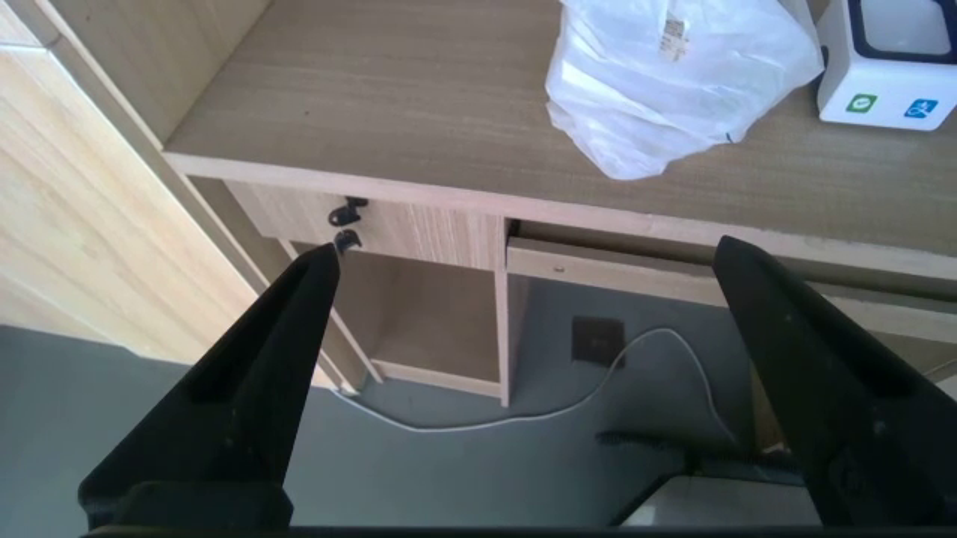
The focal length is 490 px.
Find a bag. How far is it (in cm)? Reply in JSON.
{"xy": [673, 69], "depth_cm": 33.8}
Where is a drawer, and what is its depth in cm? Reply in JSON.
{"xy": [407, 230], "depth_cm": 49.9}
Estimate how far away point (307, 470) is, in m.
0.975
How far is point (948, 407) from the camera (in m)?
0.074
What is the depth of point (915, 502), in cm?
6.7
